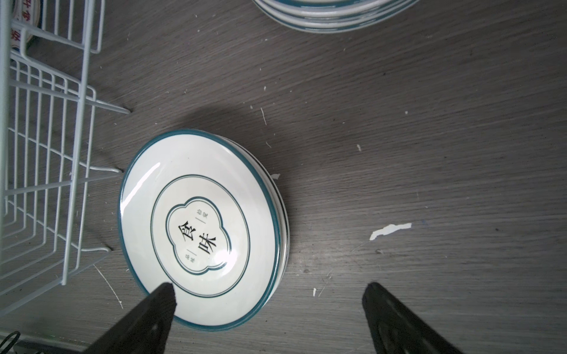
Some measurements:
From the viewpoint of this photo, the white plate seen at [199, 223] is 0.187 m away.
The side offset from the fingertips to the white plate seen at [199, 223] works out to 0.070 m left.
